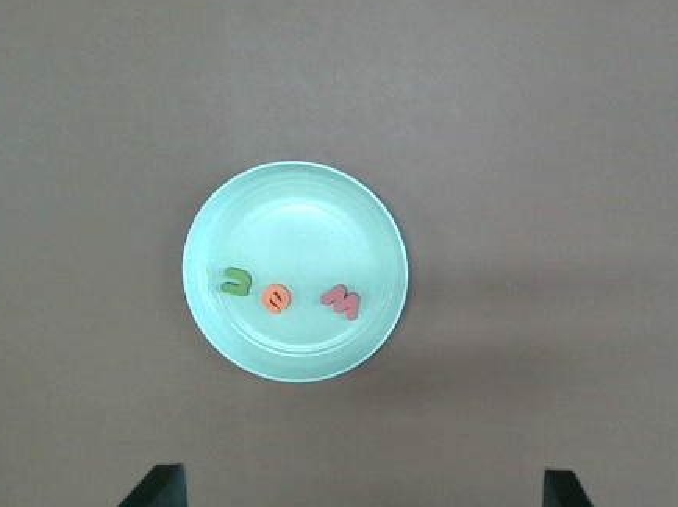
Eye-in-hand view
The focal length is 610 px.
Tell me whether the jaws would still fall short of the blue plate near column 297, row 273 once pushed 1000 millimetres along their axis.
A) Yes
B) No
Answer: B
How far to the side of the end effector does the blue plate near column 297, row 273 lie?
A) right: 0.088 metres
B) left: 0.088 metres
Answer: B
